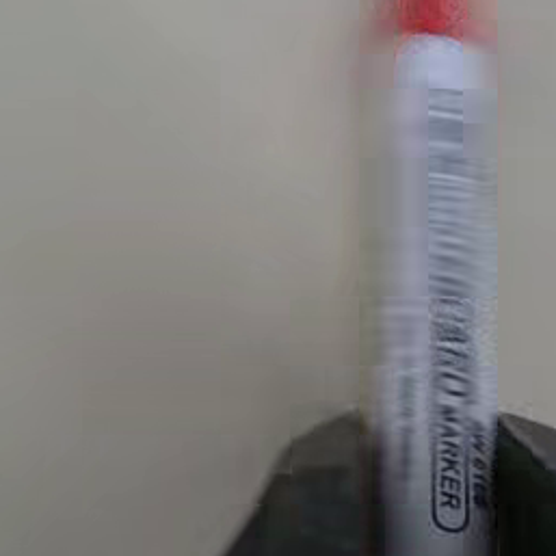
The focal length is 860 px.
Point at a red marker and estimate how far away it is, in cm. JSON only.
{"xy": [438, 409], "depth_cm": 9.6}
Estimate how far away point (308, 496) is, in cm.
7.9
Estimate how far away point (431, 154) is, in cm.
11.3
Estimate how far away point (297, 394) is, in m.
0.10
